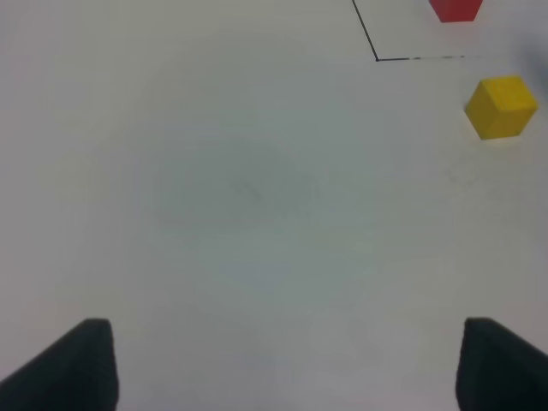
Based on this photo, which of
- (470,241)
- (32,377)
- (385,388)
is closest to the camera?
(32,377)

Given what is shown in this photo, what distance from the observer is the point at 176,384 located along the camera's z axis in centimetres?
30.8

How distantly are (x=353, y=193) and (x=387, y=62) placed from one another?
0.17 meters

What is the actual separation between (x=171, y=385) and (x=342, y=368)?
103 millimetres

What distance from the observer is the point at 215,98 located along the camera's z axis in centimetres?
46.3

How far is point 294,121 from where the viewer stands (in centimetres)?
45.3

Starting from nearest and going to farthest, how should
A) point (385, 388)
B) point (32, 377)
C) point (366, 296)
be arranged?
point (32, 377)
point (385, 388)
point (366, 296)

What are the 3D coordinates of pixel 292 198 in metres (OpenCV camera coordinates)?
(0.011, -0.008, 0.401)

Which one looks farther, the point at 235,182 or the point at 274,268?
the point at 235,182

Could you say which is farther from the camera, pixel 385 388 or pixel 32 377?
pixel 385 388

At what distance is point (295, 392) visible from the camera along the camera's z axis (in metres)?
0.31

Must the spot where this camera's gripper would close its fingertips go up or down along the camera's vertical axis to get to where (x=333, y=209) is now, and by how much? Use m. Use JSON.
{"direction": "up", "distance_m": 0.030}

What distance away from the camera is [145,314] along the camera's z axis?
0.33 metres

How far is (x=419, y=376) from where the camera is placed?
1.057 ft

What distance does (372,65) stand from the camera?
0.51m

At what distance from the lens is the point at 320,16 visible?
55.2cm

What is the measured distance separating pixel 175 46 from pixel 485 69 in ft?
0.99

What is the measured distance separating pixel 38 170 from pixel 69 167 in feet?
0.07

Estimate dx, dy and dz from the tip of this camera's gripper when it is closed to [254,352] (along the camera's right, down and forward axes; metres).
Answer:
(-0.018, 0.059, 0.200)

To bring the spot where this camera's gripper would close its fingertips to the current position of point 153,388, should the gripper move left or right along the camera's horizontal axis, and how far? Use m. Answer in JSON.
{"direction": "left", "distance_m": 0.075}

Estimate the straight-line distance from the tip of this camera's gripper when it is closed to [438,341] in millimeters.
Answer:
33

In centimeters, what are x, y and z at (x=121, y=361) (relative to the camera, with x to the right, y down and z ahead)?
(-3.0, 2.9, 10.0)

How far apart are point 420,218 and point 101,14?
1.222 feet

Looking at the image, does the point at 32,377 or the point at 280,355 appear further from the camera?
the point at 280,355

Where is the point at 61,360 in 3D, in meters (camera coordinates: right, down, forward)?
(-0.040, 0.028, 0.095)

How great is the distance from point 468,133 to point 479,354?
0.39m

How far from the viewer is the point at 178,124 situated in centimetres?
44.0
